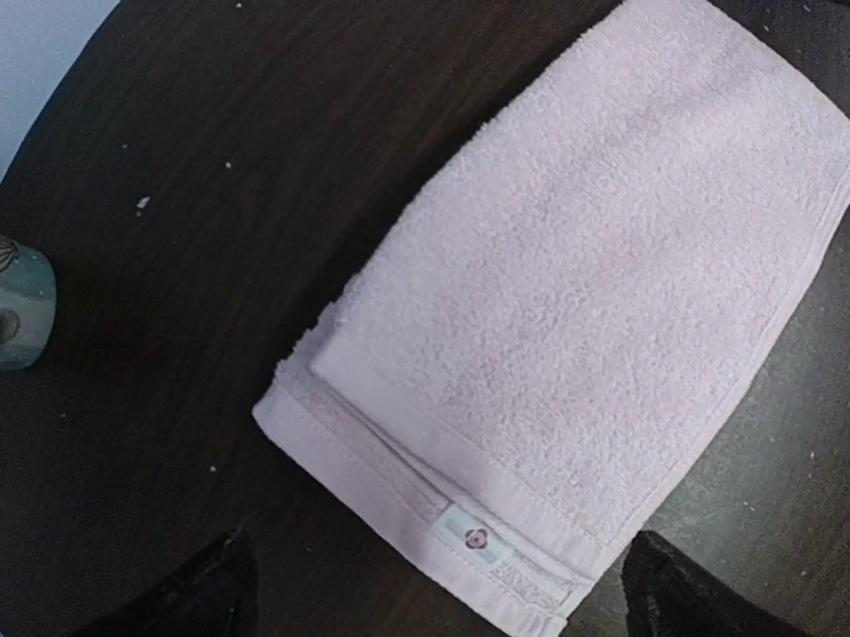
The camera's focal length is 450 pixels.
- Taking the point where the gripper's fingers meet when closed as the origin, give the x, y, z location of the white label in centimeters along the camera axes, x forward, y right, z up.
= [6.0, 0.9, -2.2]
